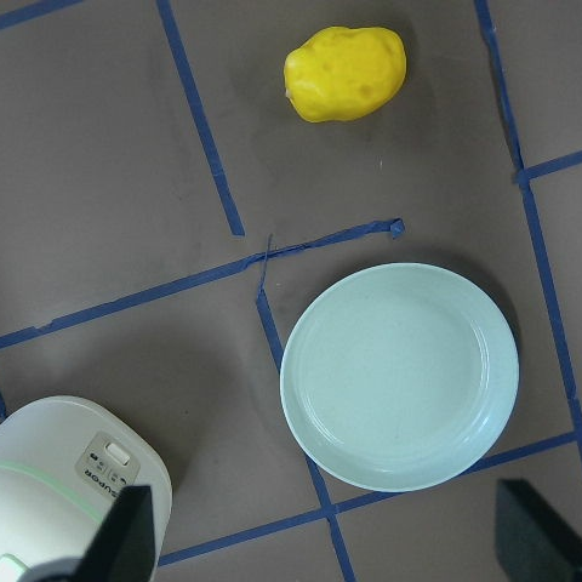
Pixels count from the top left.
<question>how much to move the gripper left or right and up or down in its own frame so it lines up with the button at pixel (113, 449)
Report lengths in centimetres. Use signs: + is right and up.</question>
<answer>-13, -8</answer>
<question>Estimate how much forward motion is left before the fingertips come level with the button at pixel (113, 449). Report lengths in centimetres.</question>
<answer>24</answer>
